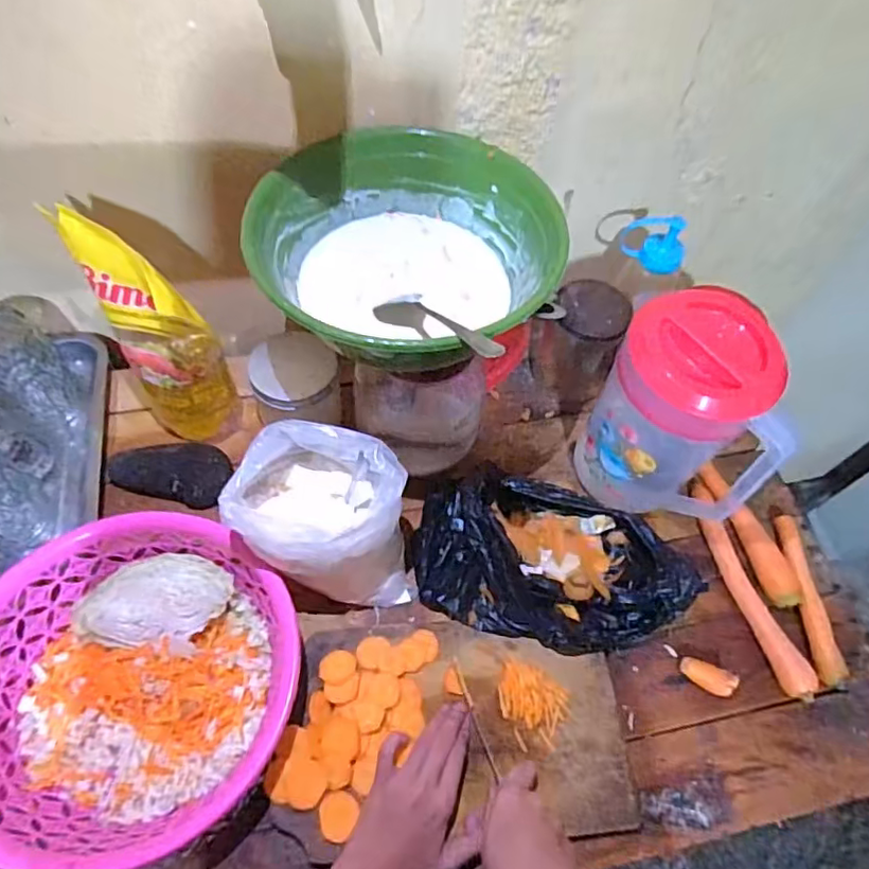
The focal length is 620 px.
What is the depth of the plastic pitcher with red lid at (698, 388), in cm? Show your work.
Endpoints: (692, 286), (692, 518)
Physical span ≈ 21.8 cm
Apparent span = 518 − 286 = 232 px
Distance = focal length × physical span ÷ apparent span = 620 × 21.8 ÷ 232 = 58.3 cm
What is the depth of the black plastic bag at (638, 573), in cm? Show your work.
Endpoints: (421, 511), (707, 588)
Physical span ≈ 28.5 cm
Apparent span = √((707 − 421)² + (588 − 511)²) = 296 px
Distance = focal length × physical span ÷ apparent span = 620 × 28.5 ÷ 296 = 59.7 cm
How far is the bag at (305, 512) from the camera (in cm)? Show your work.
Endpoints: (219, 512), (401, 512)
Physical span ≈ 16.2 cm
Apparent span = 401 − 219 = 182 px
Distance = focal length × physical span ÷ apparent span = 620 × 16.2 ÷ 182 = 55.2 cm
